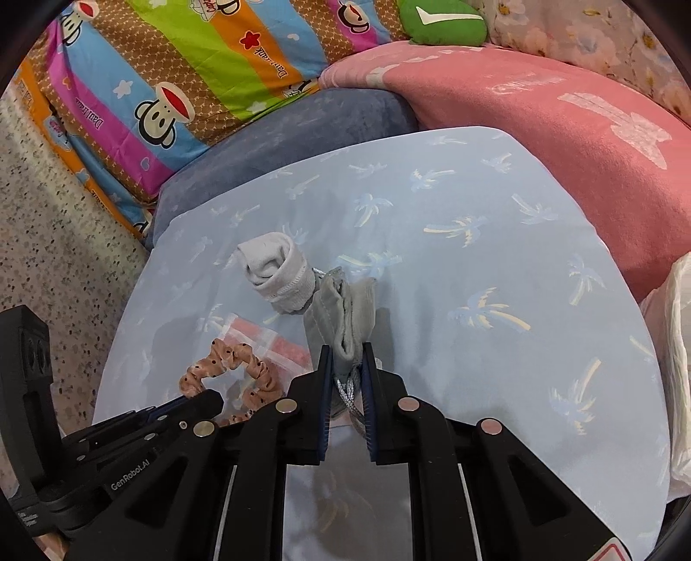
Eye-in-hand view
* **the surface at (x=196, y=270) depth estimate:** 318 millimeters.
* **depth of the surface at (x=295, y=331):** 212 millimeters.
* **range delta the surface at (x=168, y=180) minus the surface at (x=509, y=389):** 561 millimeters.
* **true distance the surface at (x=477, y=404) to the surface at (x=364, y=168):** 294 millimeters.
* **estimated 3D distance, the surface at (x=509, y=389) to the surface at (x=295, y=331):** 164 millimeters.
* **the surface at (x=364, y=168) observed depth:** 318 millimeters.
